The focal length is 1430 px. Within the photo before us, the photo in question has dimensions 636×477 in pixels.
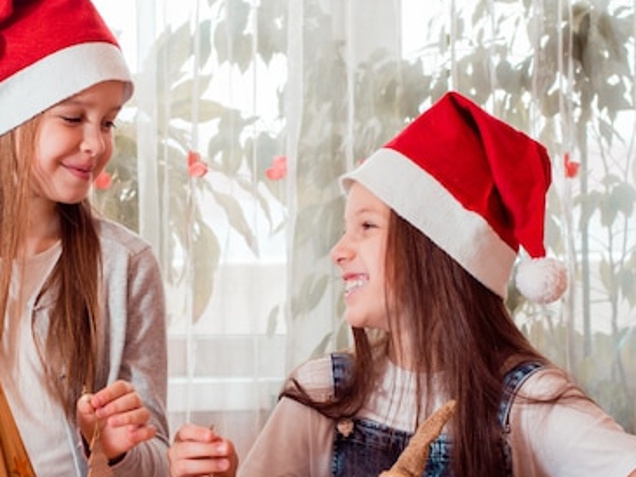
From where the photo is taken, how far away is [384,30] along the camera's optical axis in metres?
2.59

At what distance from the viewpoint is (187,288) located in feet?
8.22

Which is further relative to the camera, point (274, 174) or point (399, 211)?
point (274, 174)

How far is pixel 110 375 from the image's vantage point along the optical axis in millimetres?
1790

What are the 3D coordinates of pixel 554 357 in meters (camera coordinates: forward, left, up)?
(2.63, -0.43, -0.22)

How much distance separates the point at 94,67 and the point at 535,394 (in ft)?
2.21

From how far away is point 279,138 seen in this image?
255 cm

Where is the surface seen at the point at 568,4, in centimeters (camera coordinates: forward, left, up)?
(263, -45, 43)

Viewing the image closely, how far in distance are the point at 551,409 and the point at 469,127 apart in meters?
0.37

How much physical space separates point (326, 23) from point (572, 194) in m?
0.54

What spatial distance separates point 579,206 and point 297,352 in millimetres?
584

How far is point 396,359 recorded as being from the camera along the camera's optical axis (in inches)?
71.8

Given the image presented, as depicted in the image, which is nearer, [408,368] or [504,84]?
[408,368]

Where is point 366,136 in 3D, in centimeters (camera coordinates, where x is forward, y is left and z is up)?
(257, -9, 18)

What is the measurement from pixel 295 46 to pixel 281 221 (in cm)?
31

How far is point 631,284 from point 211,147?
2.67ft

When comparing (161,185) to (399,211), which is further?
(161,185)

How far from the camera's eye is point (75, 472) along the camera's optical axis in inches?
69.0

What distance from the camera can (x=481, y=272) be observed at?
69.8 inches

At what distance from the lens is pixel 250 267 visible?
2.55 meters

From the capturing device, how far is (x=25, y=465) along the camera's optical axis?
4.05 feet
